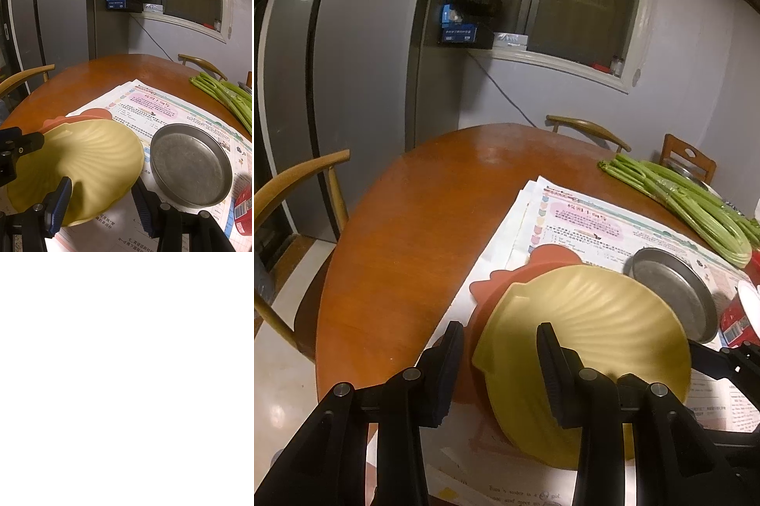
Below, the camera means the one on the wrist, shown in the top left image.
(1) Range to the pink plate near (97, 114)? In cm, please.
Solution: 20.4
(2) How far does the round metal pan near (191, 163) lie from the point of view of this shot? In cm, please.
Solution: 18.9
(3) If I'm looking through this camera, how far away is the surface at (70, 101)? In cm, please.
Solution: 27.4
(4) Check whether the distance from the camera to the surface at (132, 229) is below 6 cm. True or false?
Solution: false
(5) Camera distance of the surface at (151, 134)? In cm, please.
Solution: 22.5
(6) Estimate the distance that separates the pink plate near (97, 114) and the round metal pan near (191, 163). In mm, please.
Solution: 158
